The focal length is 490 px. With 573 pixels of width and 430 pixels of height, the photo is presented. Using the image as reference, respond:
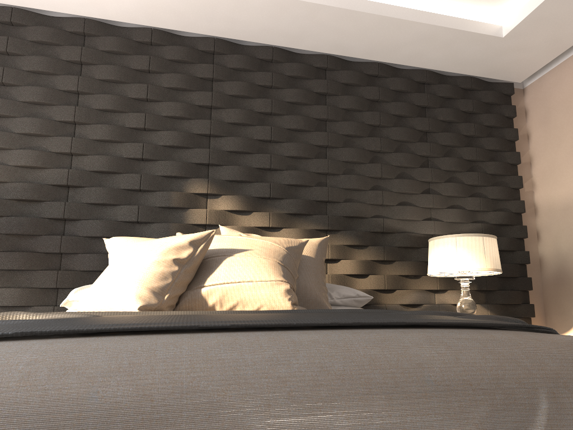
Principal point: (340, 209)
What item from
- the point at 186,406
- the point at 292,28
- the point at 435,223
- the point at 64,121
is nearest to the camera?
the point at 186,406

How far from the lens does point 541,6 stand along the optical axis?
121 inches

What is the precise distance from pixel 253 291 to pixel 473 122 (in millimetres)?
2563

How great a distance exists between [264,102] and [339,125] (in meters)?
0.55

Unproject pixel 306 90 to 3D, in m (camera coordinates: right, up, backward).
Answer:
(-0.24, 0.85, -3.48)

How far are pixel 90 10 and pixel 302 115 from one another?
4.82 feet

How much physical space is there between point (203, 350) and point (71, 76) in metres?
2.67

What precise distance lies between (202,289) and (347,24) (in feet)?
6.79

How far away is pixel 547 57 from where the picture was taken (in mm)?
3691

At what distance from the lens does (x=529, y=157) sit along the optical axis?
4.07 metres

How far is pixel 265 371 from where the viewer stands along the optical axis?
985 mm

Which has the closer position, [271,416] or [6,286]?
[271,416]

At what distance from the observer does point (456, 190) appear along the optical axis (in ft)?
12.1

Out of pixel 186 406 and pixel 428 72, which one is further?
pixel 428 72

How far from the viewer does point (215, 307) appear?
202 centimetres

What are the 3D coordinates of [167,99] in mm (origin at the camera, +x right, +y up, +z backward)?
(-1123, 715, -3197)

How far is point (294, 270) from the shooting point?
2.30 metres

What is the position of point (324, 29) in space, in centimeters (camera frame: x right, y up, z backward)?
(-11, 121, -330)

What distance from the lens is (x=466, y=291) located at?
3091mm

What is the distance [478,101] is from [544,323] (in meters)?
1.80

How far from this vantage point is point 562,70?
3.75 metres

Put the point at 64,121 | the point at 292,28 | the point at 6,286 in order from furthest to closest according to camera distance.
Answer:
the point at 292,28
the point at 64,121
the point at 6,286

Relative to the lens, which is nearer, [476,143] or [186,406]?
[186,406]
